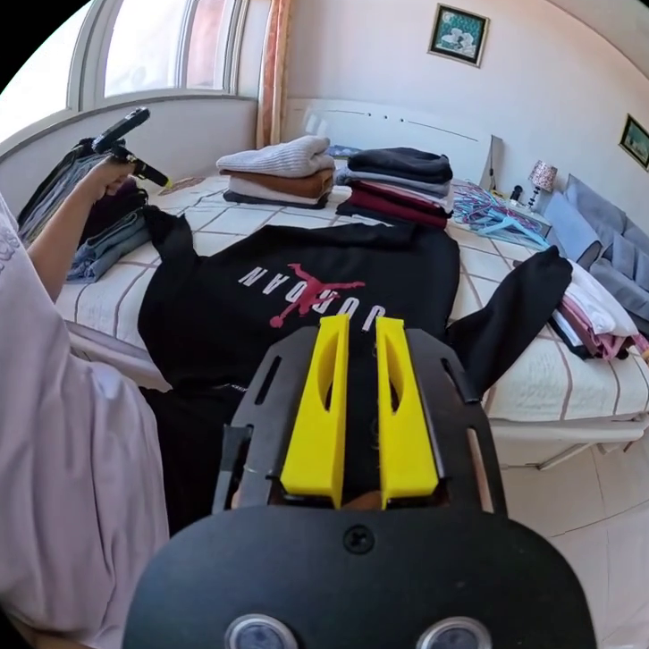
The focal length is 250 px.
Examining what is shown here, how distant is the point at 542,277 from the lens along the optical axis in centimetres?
40.0

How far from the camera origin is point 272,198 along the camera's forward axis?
0.721 m

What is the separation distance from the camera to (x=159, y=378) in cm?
42.4

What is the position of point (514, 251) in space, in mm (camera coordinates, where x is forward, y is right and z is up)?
(662, 612, 261)

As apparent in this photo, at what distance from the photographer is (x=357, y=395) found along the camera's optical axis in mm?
292

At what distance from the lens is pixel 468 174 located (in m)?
1.656

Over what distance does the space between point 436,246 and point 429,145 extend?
1.781 metres

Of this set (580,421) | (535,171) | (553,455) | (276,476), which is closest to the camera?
(276,476)

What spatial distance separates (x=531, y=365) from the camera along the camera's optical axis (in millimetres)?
315

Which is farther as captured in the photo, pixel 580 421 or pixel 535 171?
pixel 535 171

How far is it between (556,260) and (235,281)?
679mm

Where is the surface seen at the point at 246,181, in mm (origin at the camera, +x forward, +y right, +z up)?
(699, -249, 435)

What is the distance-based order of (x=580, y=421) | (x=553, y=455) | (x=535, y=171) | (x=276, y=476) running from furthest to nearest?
1. (x=535, y=171)
2. (x=553, y=455)
3. (x=580, y=421)
4. (x=276, y=476)

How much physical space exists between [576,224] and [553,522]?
6.165ft

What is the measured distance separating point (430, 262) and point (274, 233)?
1.084 feet

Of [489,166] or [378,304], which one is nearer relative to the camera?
[378,304]

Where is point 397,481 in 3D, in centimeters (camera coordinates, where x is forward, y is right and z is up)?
(5.5, 1.8, -4.0)

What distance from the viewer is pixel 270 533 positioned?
0.042 meters

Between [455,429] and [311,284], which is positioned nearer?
[455,429]

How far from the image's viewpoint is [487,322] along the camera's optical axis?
36.1 centimetres

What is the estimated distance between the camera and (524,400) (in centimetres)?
30.6

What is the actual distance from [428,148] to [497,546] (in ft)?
7.665

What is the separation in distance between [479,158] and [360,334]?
218.3cm
